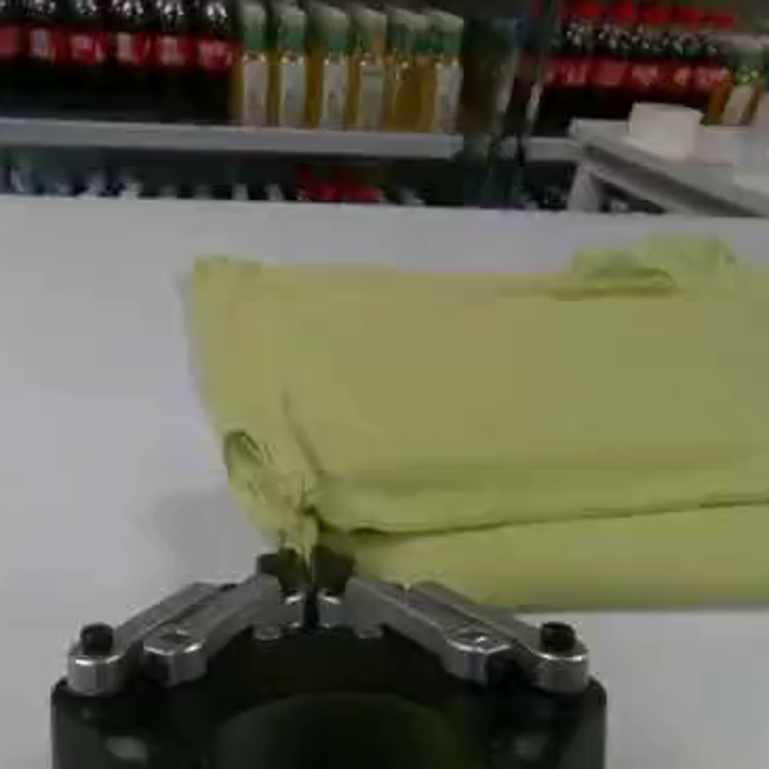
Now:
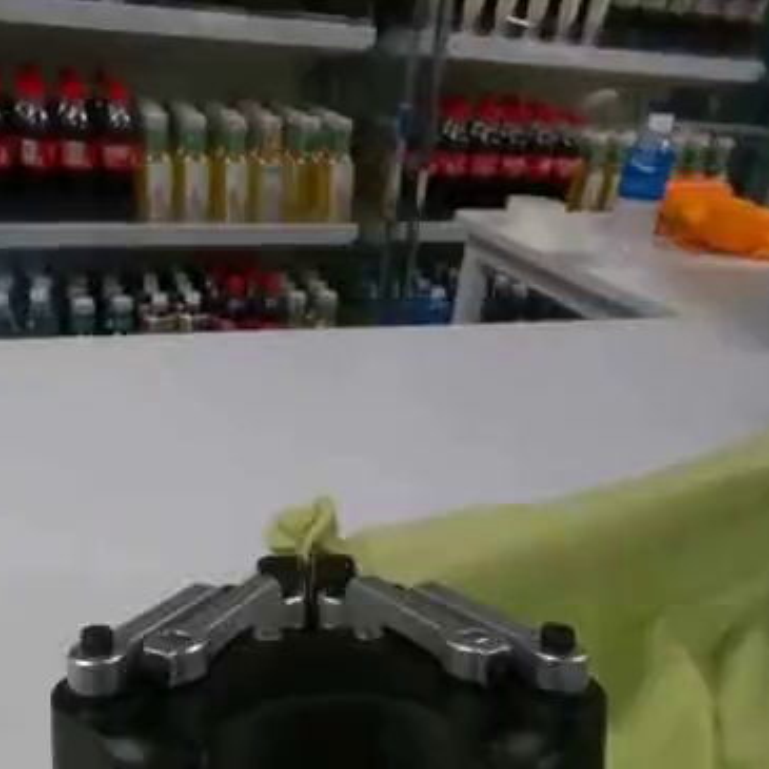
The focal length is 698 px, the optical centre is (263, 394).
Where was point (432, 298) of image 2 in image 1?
hidden
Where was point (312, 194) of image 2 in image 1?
[415, 102]
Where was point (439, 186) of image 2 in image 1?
[555, 98]
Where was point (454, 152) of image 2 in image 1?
[576, 59]
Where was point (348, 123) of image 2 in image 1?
[459, 23]
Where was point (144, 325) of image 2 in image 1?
hidden
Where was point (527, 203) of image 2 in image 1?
[657, 111]
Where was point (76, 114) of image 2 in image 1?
[173, 8]
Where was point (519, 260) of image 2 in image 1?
[642, 171]
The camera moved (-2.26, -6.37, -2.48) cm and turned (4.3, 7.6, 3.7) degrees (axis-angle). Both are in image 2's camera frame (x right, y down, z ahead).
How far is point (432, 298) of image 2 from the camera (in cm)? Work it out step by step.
Match in image 1: hidden, so can't triangulate
Depth ≈ 155.5 cm
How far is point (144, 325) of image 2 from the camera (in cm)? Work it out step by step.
Match in image 1: hidden, so can't triangulate
Depth ≈ 140.4 cm
